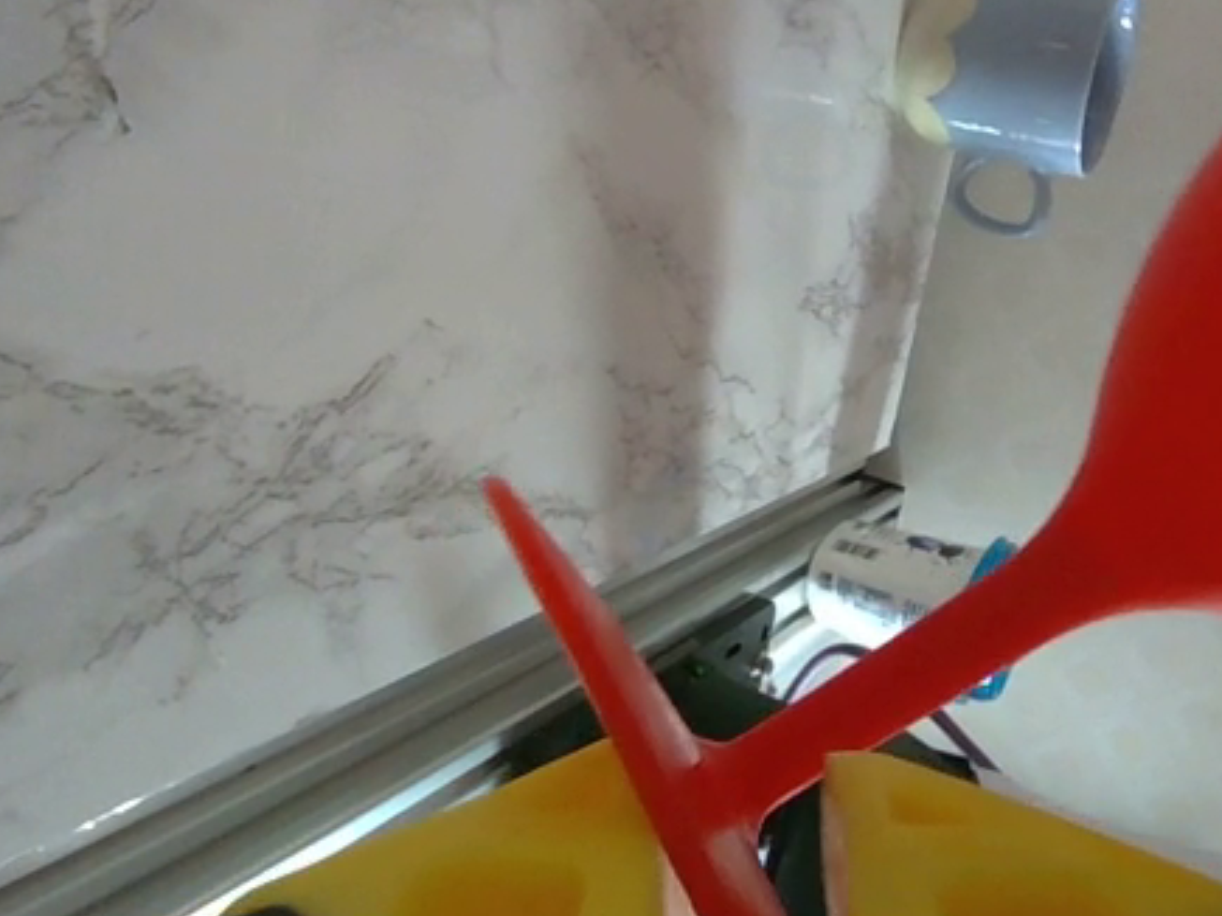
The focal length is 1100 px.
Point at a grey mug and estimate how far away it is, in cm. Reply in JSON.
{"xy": [1018, 54], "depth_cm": 48.7}
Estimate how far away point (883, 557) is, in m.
0.612
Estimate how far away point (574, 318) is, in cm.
34.9
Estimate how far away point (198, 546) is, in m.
0.244
